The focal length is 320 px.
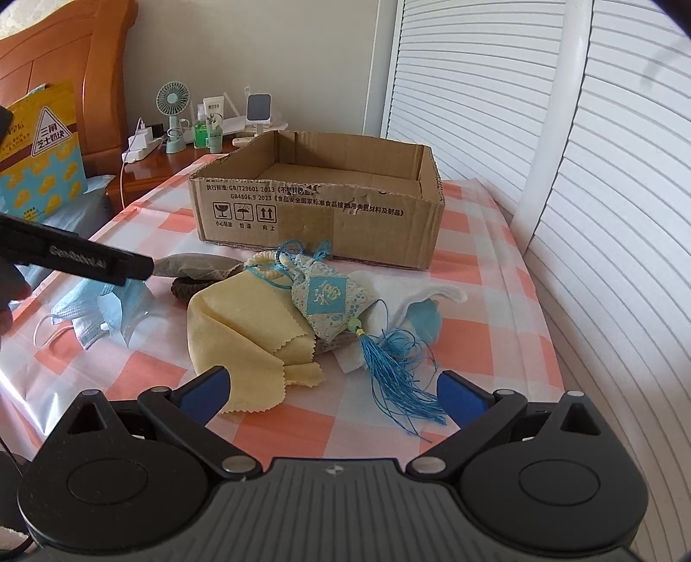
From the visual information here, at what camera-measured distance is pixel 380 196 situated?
0.888 ft

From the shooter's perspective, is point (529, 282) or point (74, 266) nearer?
point (74, 266)

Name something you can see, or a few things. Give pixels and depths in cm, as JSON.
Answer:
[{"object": "cardboard box", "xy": [319, 195], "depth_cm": 28.1}, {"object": "white cloth", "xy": [427, 296], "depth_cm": 20.4}, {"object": "grey pouch", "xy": [194, 264], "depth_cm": 26.3}, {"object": "checked worktop", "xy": [475, 346], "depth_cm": 24.6}, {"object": "yellow cloth", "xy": [246, 324], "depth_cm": 21.5}, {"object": "blue face mask", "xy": [101, 309], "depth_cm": 20.1}]

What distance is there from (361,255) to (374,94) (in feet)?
3.03

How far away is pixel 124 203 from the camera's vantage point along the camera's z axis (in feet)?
2.08

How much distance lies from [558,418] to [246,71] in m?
1.14

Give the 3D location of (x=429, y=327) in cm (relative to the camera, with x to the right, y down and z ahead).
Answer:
(6.5, 2.1, 21.5)

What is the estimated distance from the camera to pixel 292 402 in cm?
20.3

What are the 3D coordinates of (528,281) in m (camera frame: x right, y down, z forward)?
(0.225, -0.018, 0.325)

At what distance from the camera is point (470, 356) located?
238mm

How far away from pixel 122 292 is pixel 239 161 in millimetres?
253

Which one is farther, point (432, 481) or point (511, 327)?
point (511, 327)

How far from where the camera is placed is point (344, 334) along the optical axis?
228 millimetres

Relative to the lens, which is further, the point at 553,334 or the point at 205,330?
the point at 553,334

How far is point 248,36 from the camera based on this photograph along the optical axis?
0.75 meters

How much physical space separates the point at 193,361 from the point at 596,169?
46.1cm

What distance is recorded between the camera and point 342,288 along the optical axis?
230 millimetres

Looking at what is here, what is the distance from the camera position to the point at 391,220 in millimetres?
285
